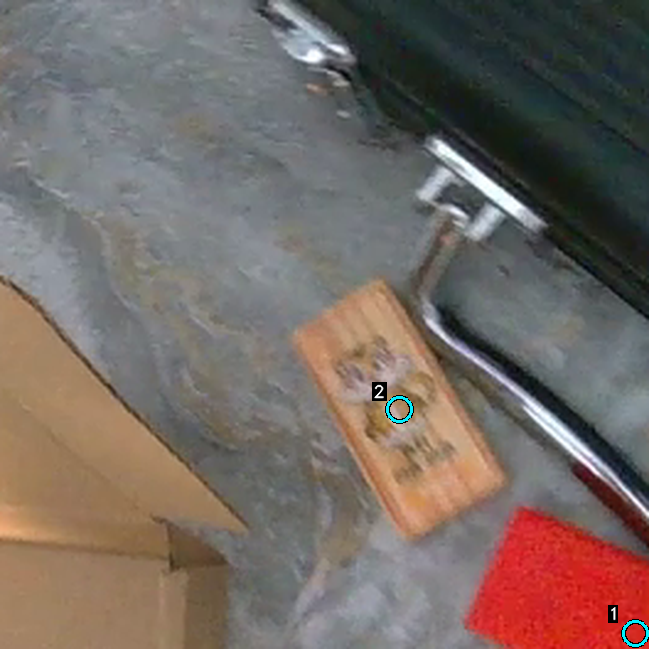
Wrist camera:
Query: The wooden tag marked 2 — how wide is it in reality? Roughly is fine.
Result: 3 cm.
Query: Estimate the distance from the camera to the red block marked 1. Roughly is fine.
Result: 19 cm.
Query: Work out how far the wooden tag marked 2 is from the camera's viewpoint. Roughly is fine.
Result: 23 cm.
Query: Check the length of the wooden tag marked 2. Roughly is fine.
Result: 6 cm.
